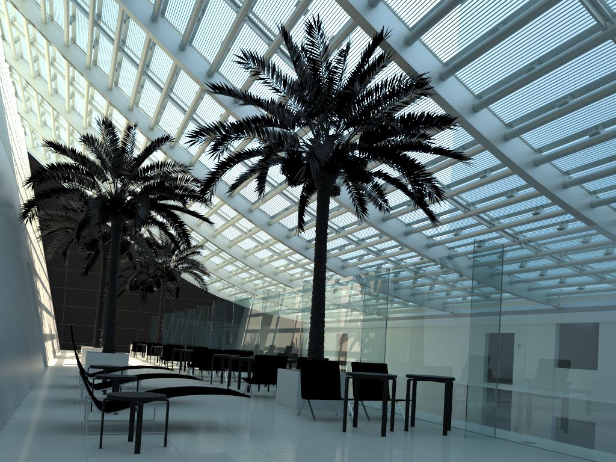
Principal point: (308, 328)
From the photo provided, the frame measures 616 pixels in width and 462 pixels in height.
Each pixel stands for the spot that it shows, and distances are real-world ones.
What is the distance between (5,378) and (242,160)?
18.6ft

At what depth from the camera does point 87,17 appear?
16260 mm

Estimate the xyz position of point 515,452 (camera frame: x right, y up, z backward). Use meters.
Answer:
(2.40, -1.43, -6.08)

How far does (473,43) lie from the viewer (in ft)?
32.0

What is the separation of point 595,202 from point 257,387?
29.8 feet

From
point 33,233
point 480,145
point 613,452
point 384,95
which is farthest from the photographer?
point 33,233

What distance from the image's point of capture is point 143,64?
16.2m

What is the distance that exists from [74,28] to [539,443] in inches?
781

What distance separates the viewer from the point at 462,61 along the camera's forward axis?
9.73 meters

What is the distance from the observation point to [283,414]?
820 cm

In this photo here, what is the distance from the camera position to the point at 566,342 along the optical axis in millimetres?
6190

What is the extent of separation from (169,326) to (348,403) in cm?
2384

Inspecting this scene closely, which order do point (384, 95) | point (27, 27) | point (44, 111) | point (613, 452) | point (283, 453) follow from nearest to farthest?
point (283, 453), point (613, 452), point (384, 95), point (27, 27), point (44, 111)

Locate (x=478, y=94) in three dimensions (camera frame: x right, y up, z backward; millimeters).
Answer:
(3503, 4804, -10773)

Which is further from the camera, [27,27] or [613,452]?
[27,27]

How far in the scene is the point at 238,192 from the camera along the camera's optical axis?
20.4m

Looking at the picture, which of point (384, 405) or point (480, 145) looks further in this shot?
point (480, 145)

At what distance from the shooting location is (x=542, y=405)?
21.1ft

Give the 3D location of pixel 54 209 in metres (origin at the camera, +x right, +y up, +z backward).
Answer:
(-17.12, 8.07, -35.41)

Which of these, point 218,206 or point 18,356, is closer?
point 18,356

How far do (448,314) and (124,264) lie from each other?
21.3m

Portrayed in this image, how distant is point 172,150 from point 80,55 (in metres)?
4.40

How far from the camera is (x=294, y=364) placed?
13620 millimetres
